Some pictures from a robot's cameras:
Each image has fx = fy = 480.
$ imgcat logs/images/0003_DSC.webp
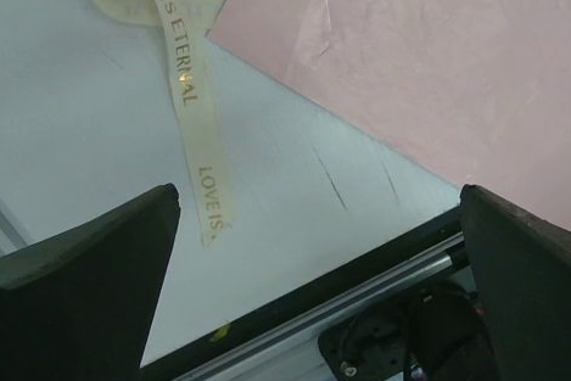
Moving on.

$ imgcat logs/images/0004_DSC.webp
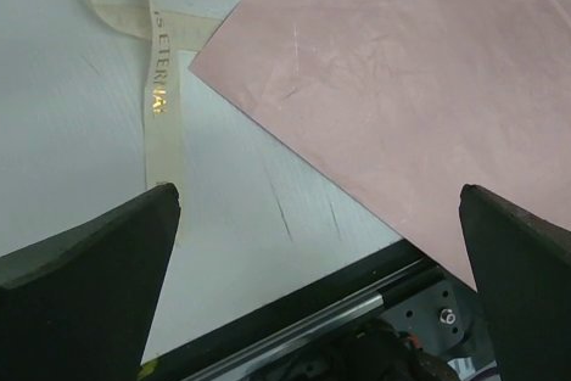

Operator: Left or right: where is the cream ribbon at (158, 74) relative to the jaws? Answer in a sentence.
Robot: To grasp the cream ribbon at (158, 74), the jaws have to slide left.
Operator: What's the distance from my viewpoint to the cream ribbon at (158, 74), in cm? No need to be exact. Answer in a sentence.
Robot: Relative to the camera, the cream ribbon at (158, 74) sits at a depth of 33 centimeters.
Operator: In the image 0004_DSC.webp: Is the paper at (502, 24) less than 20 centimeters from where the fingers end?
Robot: no
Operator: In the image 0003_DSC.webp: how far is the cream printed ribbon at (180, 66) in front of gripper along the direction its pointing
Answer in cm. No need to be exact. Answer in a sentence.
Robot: Along where the gripper points, the separation between its tips and the cream printed ribbon at (180, 66) is 15 centimeters.
